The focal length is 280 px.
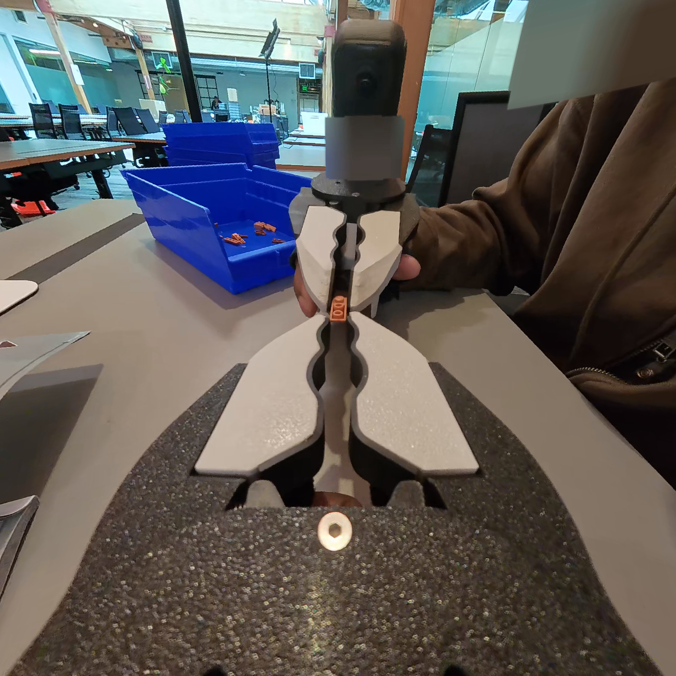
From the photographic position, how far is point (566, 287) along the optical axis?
10.61 inches

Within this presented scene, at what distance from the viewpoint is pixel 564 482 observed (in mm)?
182

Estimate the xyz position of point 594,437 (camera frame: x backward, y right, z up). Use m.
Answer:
(-0.211, 0.191, -0.074)

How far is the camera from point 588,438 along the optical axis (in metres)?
0.211

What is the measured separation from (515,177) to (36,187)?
290.9 cm

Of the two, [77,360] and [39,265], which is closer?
[77,360]

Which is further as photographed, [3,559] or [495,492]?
[3,559]

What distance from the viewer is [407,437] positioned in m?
0.071

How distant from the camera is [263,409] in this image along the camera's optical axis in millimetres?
78

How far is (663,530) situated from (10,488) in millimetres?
376

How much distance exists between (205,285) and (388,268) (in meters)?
0.288

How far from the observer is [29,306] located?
1.010 ft

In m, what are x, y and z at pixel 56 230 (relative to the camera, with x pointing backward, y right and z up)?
(-0.500, -0.496, 0.190)

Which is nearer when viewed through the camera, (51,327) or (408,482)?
(408,482)

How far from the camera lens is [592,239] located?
0.806 feet

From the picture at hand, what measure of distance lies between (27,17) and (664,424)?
866.1 cm

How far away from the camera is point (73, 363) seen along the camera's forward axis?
0.805ft

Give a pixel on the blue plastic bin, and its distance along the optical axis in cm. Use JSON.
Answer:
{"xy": [175, 216], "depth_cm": 34.6}
